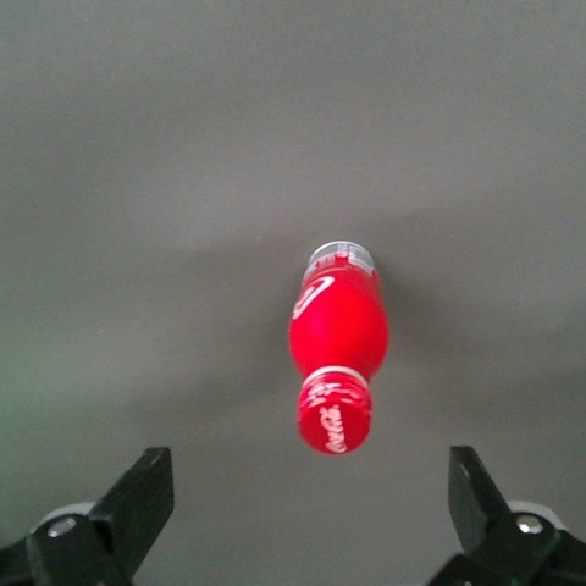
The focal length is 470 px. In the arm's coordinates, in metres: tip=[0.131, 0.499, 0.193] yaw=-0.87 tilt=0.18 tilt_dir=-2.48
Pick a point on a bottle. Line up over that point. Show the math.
Bottle: at (338, 330)
Spot straight below the gripper: (309, 420)
Error right in the image ≈ 0.011 m
Error up in the image ≈ 0.017 m
Image right, in the arm's axes = (cos(yaw), sin(yaw)) = (cos(-0.87), sin(-0.87)) = (0.645, -0.764)
Image up, in the arm's axes = (-sin(yaw), cos(yaw)) = (0.764, 0.645)
Move = error right · image right + error up · image up = 0.011 · (0.645, -0.764) + 0.017 · (0.764, 0.645) = (0.020, 0.003) m
Goal = tip + move = (0.131, 0.499) + (0.020, 0.003) = (0.151, 0.502) m
Length of the move = √(0.020² + 0.003²) = 0.02022 m
Lined up already (within 0.02 m)? 0.02022 ≥ 0.02, so no
